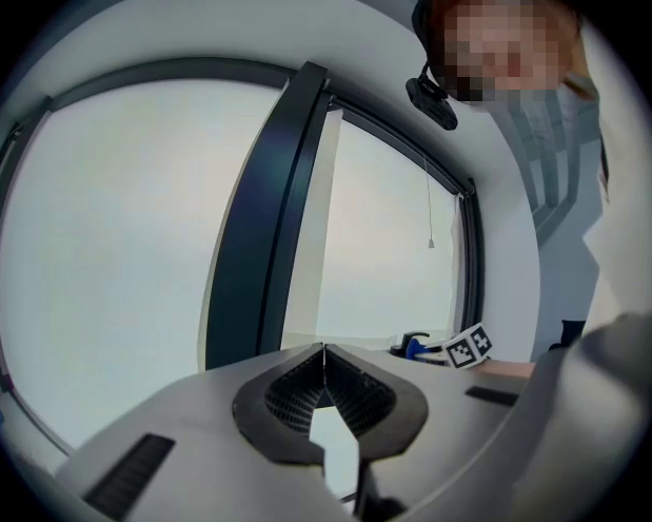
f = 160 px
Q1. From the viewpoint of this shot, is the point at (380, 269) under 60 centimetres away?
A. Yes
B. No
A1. A.

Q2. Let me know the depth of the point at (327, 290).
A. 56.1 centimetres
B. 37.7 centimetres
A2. B.

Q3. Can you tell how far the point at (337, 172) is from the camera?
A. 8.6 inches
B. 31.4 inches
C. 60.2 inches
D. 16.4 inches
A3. D.

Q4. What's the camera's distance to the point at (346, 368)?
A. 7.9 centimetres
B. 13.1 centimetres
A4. A.

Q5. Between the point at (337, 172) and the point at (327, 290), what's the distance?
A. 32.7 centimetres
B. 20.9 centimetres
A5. A.

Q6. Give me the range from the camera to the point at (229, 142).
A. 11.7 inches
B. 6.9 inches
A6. A.

